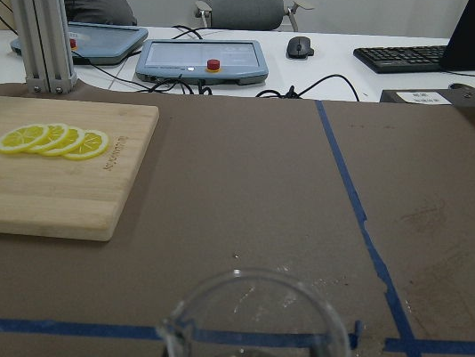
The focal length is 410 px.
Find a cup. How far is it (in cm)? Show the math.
Position in the image: (243, 312)
Opposite edges: (172, 312), (335, 312)
Size in pixels = 335 − 172 = 163 px
Physical size ≈ 12.2 cm
Depth = focal length × physical size ÷ size in pixels = 410 × 12.2 ÷ 163 = 30.7 cm
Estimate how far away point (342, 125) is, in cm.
56.7
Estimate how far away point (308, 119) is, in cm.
57.9
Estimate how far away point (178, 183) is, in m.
0.447
